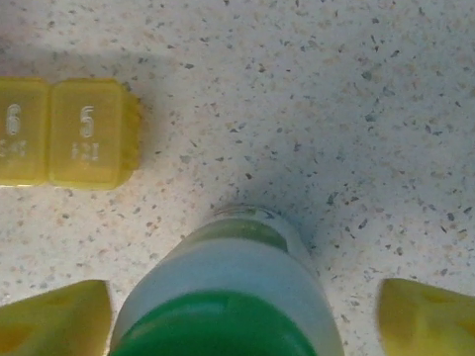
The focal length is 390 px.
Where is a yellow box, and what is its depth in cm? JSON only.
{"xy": [13, 106], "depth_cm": 14.4}
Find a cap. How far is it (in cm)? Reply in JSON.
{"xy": [227, 339], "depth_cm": 5.6}
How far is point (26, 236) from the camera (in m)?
0.168
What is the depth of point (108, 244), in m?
0.165
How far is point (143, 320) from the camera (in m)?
0.063
